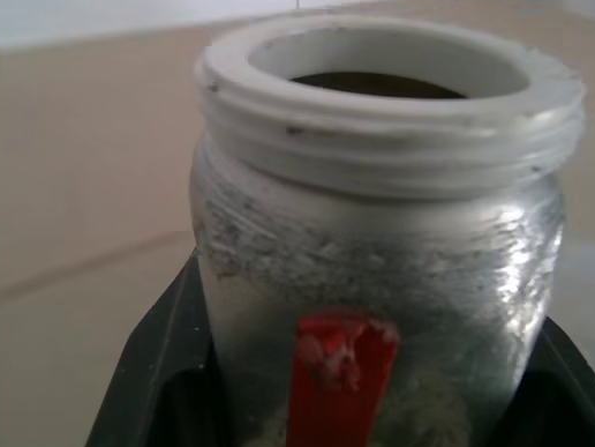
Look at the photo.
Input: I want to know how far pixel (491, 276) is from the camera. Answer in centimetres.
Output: 5 cm
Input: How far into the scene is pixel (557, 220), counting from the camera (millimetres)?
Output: 61 mm
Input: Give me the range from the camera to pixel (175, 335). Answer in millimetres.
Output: 64 mm
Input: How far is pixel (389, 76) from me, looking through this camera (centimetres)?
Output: 7 cm
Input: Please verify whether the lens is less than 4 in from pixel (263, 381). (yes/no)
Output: Yes
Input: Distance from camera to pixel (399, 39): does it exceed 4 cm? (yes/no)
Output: Yes
